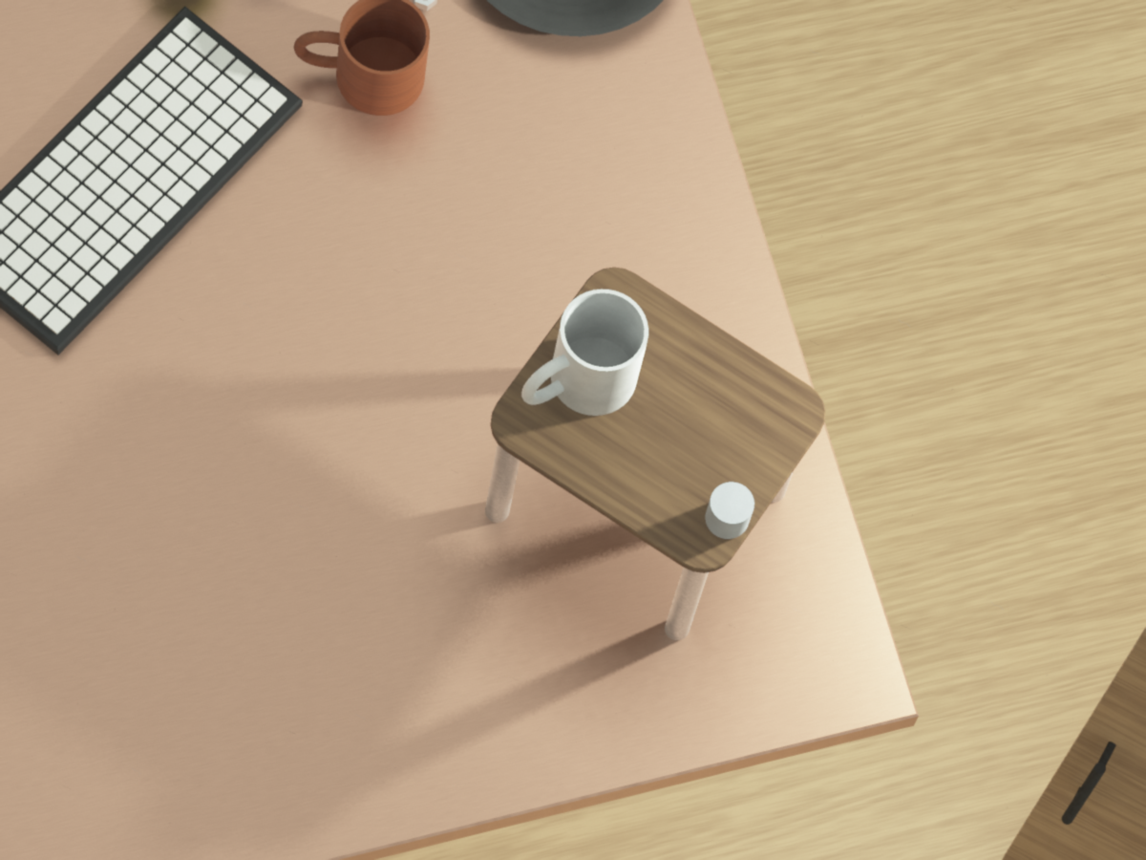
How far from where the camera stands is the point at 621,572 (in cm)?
364.0

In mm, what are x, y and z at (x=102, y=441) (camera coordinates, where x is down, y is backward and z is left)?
(10, -3644, 379)

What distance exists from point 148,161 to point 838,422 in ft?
3.828

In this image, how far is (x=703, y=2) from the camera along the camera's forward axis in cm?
484.7

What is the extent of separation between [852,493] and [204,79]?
3.732 feet

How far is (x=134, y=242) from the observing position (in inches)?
145.32

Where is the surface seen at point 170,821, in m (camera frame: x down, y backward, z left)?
(0.305, -3.533, 0.314)

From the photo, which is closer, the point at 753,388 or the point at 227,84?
the point at 753,388

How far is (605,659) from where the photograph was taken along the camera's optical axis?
3612 millimetres

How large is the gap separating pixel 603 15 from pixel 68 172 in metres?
0.470

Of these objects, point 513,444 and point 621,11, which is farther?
point 621,11

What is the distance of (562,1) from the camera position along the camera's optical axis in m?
3.818

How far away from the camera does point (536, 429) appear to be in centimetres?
347.9

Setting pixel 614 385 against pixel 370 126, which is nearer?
pixel 614 385

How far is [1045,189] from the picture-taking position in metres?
4.799

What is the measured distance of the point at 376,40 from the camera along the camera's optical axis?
379.1 centimetres

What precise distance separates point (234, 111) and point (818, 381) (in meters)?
1.112
